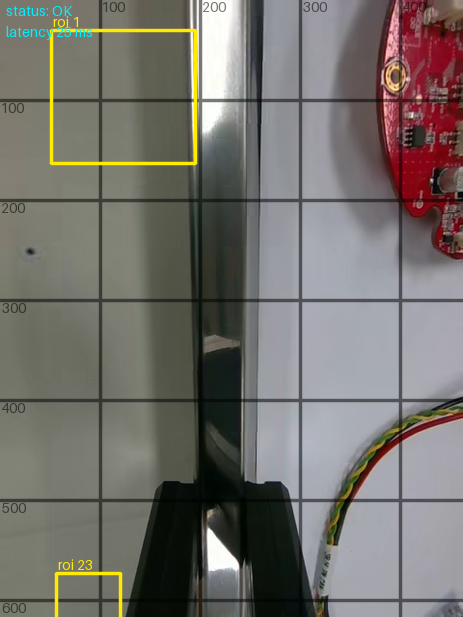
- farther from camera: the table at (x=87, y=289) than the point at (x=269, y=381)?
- No
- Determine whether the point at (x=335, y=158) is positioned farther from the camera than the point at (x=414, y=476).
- No
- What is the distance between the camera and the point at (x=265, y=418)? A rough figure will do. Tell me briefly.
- The point at (x=265, y=418) sits 122 mm from the camera.
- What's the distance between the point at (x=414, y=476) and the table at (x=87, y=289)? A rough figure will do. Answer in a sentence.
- The real-world distance between the point at (x=414, y=476) and the table at (x=87, y=289) is approximately 137 mm.
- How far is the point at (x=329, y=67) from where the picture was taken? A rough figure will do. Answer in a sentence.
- From the viewpoint of this photo, the point at (x=329, y=67) is 99 mm away.
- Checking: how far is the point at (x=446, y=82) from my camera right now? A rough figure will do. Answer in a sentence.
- From the viewpoint of this photo, the point at (x=446, y=82) is 105 mm away.
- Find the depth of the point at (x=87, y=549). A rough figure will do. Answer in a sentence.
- The camera's distance to the point at (x=87, y=549) comes out to 117 mm.
